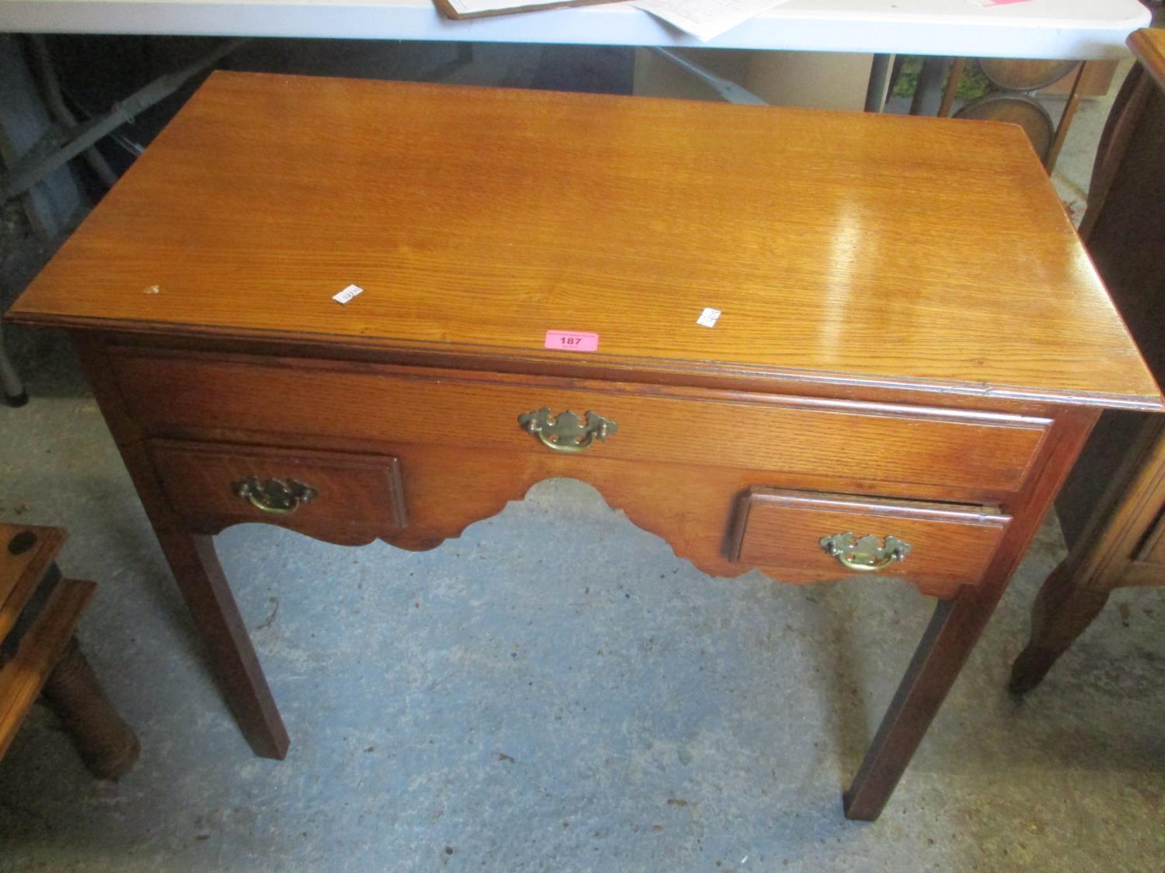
Straight-line distance, the brass drawer handle at pixel (566, 428) to the drawer front panel at pixel (617, 402): 5cm.
Straight-line distance, the small wooden table at pixel (598, 342) to the wooden furniture leg at pixel (196, 574): 46cm.
Straight-line distance, the point at (220, 212) to the point at (477, 621): 63cm.
Straight-line distance, the point at (580, 401) to the point at (394, 705): 58cm.
